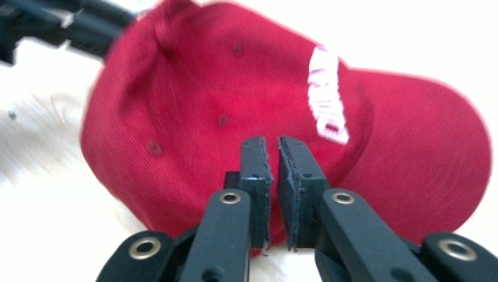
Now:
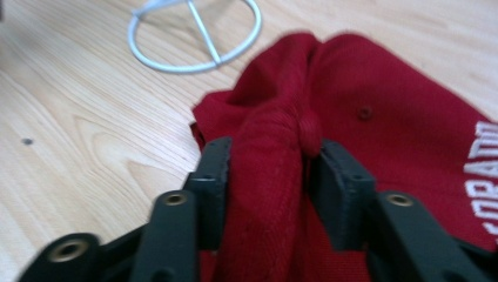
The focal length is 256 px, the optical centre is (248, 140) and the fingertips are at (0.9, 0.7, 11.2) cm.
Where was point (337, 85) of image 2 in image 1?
[215, 33]
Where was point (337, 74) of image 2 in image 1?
[215, 26]
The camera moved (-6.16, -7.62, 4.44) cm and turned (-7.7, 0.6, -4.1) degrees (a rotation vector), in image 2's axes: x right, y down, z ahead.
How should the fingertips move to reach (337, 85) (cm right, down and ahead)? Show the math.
Same point in image 1: (215, 33)
Lens distortion: small
Without the rotation = (215, 33) rotated by (7.7, -0.6, 4.1) degrees = (219, -13)
Shift in x = 219 − 337 = -118 px
Pixels from centre = 219 − 248 = -29 px
Depth = (focal length × move right − pixels from centre × move ahead) ÷ shift = (256 × (-6.16) − (-29) × 4.44) ÷ (-118) = (-1576.96 − (-128.76)) ÷ (-118) = -1448.2 ÷ (-118) = 12.3 cm
Right of the camera = (x − centre x) × depth ÷ focal length = (337 − 248) × 12.3 ÷ 256 = 4.3 cm
Down from the camera = (y − centre y) × depth ÷ focal length = (85 − 140) × 12.3 ÷ 256 = -2.6 cm
From the fingertips = (right, down, depth) − fingertips = (4.3, -2.6, 12.3) − (0.9, 0.7, 11.2) = (3.4, -3.3, 1.1) cm
Is that point where the fingertips would close? no
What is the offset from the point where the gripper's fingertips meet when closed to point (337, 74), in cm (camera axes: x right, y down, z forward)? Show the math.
Same point in image 1: (215, 26)
Lens distortion: small
Without the rotation = (215, 26) rotated by (7.7, -0.6, 4.1) degrees = (220, -21)
Shift in x = 220 − 337 = -117 px
Pixels from centre = 220 − 248 = -28 px
Depth = (focal length × move right − pixels from centre × move ahead) ÷ shift = (256 × (-6.16) − (-28) × 4.44) ÷ (-117) = (-1576.96 − (-124.32)) ÷ (-117) = -1452.64 ÷ (-117) = 12.4 cm
Right of the camera = (x − centre x) × depth ÷ focal length = (337 − 248) × 12.4 ÷ 256 = 4.3 cm
Down from the camera = (y − centre y) × depth ÷ focal length = (74 − 140) × 12.4 ÷ 256 = -3.2 cm
From the fingertips = (right, down, depth) − fingertips = (4.3, -3.2, 12.4) − (0.9, 0.7, 11.2) = (3.4, -3.9, 1.2) cm
Is that point where the fingertips would close? no
